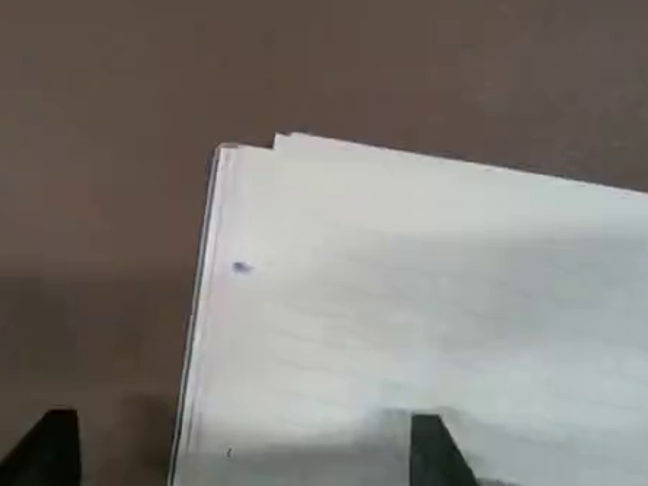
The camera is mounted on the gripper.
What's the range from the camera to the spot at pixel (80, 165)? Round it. Approximately 16 cm
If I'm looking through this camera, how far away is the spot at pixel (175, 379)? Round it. Approximately 16 cm
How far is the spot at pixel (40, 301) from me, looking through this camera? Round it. Approximately 16 cm
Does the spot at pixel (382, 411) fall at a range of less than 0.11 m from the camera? No
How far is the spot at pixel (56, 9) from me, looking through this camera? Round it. Approximately 16 cm
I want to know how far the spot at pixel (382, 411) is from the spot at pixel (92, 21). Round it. Approximately 14 cm
